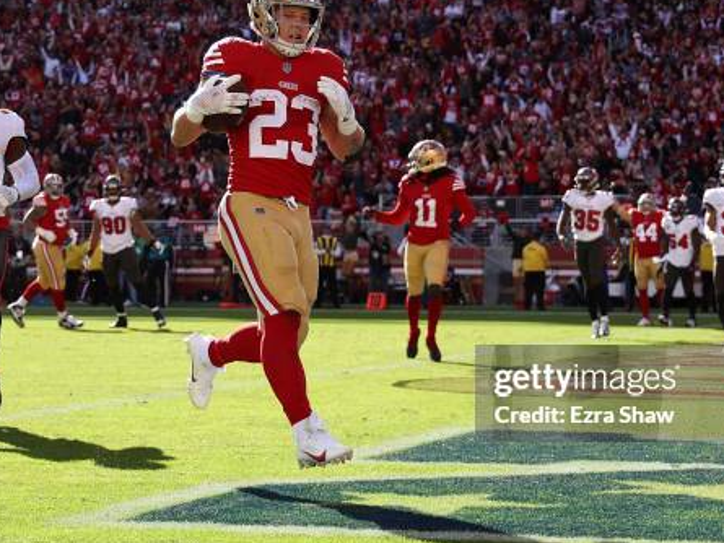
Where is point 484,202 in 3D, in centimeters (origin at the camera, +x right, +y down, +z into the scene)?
(233, -132, 3132)

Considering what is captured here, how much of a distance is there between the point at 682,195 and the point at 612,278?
2.38m

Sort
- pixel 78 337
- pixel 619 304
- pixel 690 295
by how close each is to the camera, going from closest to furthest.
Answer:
pixel 78 337, pixel 690 295, pixel 619 304

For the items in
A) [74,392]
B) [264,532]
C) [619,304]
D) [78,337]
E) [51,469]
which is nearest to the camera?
[264,532]

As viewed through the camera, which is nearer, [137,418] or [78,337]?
[137,418]

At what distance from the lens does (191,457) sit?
7862mm

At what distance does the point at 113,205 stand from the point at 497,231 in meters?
11.0

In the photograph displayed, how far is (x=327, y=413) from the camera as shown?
1013 cm

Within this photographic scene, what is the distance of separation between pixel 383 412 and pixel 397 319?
14644 millimetres

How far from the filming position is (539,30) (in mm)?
35298

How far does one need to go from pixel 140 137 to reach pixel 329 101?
96.2ft

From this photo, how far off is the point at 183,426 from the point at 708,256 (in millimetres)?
20252

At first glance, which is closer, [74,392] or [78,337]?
[74,392]

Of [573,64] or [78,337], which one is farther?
[573,64]

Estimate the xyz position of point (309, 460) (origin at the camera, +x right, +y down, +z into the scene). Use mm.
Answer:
(-212, 772, 6686)

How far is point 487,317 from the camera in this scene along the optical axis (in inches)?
1003

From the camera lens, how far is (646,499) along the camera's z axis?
650 centimetres

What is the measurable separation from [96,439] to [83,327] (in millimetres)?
13590

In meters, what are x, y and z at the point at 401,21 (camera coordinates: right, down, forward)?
(0.88, -5.64, 37.09)

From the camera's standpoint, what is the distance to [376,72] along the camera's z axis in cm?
3594

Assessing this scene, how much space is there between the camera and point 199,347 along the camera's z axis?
805 centimetres

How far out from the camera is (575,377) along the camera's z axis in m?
12.3

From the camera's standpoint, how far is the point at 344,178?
110ft
